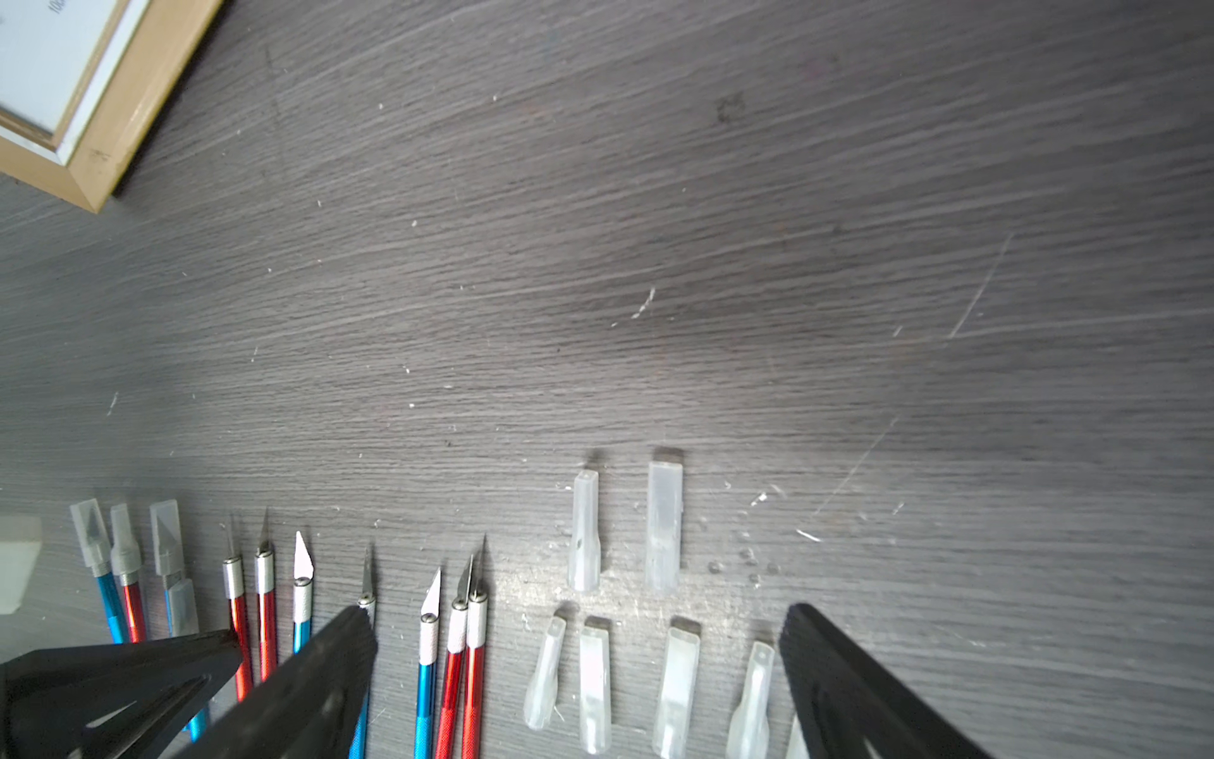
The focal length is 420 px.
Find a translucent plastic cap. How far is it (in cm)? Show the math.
Location: (583, 544)
Opposite edges: (583, 592), (590, 470)
Size in the image = √((590 − 583)² + (592 − 470)²) = 122 px
True size ≈ 4.4 cm
Distance from the camera = focal length × true size / size in the image = 420 × 4.4 / 122 = 15.1 cm
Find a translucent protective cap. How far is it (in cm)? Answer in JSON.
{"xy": [541, 691], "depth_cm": 17.5}
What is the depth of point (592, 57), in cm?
14.6
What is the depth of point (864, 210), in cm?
12.4
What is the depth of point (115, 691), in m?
0.19
